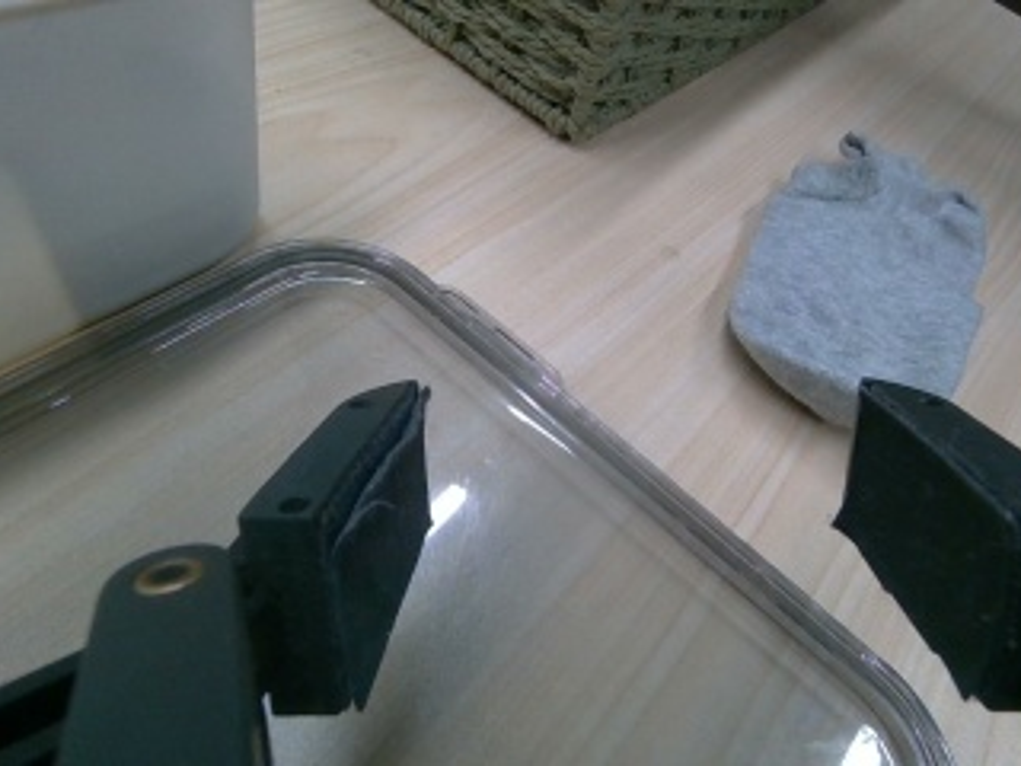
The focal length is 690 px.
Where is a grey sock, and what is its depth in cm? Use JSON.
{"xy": [856, 307], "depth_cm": 22.0}
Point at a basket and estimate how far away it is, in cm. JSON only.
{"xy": [582, 59], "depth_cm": 21.4}
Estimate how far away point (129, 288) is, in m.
0.151
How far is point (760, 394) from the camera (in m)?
0.196
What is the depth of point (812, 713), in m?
0.145
